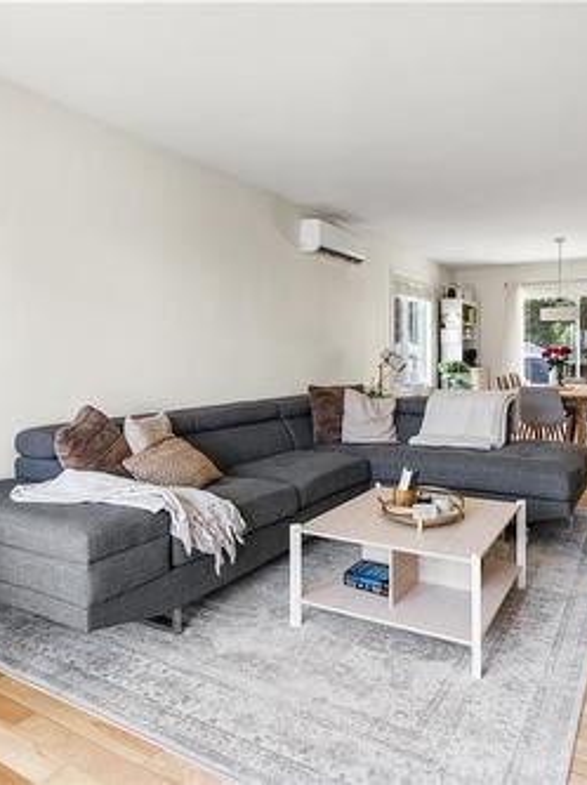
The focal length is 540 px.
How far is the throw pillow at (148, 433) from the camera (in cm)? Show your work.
Opposite edges: (125, 439), (170, 419)
Real size ≈ 24.1 cm
Apparent size = sqrt((170 - 125)^2 + (439 - 419)^2) = 49 px
Distance from the camera = focal length * real size / apparent size = 540 * 24.1 / 49 = 265.6 cm
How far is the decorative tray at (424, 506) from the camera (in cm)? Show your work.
Opposite edges: (380, 508), (464, 508)
Real size ≈ 35.2 cm
Apparent size = 464 - 380 = 84 px
Distance from the camera = focal length * real size / apparent size = 540 * 35.2 / 84 = 226.3 cm
